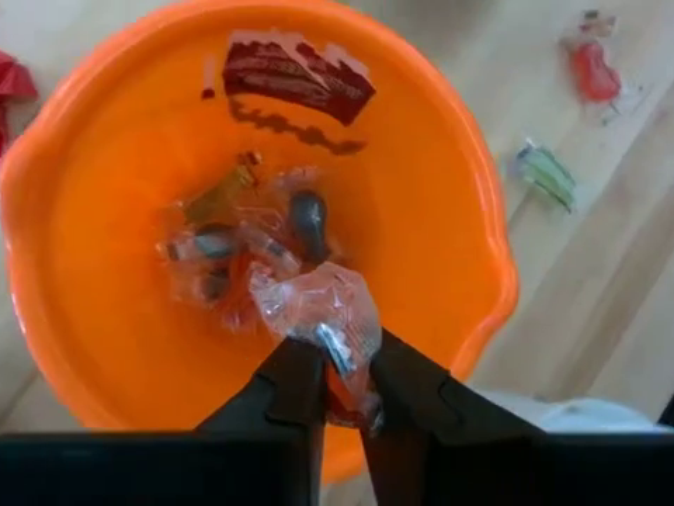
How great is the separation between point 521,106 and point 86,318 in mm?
304

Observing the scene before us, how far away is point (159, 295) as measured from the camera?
0.212 meters

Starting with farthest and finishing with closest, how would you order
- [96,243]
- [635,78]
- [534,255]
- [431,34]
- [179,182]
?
[635,78], [534,255], [431,34], [179,182], [96,243]

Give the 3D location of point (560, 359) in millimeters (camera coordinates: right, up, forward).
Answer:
(158, -76, 336)

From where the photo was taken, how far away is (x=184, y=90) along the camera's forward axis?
17.4 cm

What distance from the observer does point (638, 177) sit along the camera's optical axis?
1.154ft

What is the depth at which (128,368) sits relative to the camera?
15.6 cm

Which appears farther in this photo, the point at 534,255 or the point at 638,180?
the point at 638,180

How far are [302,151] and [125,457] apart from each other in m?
0.221

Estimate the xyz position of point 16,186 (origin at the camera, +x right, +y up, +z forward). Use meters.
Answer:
(-0.093, 0.019, 0.123)

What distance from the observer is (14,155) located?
12.3 cm

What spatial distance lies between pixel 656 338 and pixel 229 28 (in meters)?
0.369

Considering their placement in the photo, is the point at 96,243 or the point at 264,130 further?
the point at 264,130

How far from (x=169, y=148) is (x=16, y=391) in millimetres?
171

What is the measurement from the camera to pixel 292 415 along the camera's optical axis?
0.061m

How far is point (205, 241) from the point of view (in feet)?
0.772

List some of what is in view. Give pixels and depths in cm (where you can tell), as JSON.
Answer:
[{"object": "clear-wrapped candy", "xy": [315, 309]}, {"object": "orange bowl", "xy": [83, 211], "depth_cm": 15.5}]

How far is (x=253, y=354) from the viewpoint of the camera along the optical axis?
0.241m
